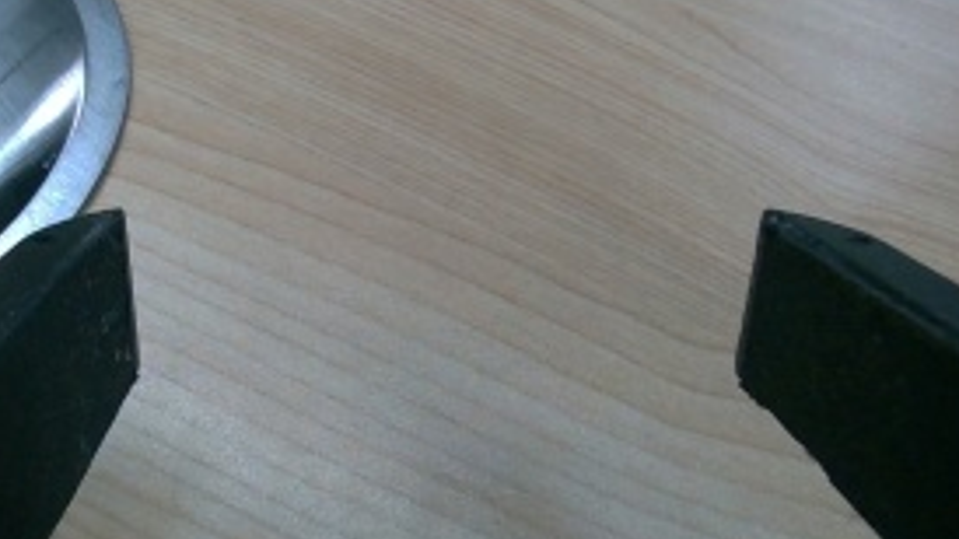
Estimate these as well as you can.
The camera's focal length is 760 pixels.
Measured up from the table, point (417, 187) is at zero centimetres.
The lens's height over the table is fourteen centimetres.
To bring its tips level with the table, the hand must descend four centimetres.
